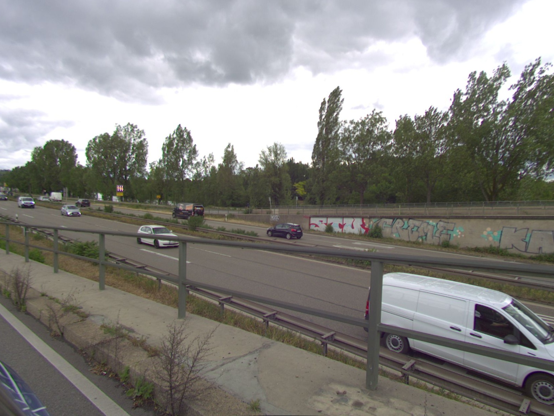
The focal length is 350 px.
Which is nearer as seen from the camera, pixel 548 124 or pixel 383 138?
pixel 548 124

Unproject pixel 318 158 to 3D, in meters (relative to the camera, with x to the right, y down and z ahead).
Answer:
(6.84, -7.80, 56.46)

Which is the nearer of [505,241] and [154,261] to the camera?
[154,261]

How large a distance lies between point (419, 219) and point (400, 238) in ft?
8.71

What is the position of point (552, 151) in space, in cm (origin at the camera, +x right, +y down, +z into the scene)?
(2993, -592, 3681)

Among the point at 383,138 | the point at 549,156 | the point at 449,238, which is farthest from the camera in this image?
the point at 383,138

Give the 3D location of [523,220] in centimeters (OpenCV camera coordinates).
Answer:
(1984, 98, 2737)

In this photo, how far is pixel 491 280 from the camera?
16305 millimetres

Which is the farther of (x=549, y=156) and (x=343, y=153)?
(x=343, y=153)

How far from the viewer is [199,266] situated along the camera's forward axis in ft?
63.5

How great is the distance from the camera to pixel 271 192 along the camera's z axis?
210ft

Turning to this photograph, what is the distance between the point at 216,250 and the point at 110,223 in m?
24.1

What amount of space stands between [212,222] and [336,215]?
20.4 m

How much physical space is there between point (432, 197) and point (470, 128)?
11.1 metres

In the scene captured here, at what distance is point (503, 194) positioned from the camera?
140 feet

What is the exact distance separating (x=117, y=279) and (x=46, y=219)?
37.3m

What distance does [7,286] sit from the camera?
20.3ft

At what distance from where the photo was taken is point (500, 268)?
22.8m

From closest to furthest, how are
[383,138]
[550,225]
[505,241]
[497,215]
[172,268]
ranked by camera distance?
[172,268], [550,225], [505,241], [497,215], [383,138]

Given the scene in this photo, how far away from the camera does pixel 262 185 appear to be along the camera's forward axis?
220 feet

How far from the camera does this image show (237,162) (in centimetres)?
7543

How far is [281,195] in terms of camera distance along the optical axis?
214 ft

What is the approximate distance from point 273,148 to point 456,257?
43.6 metres
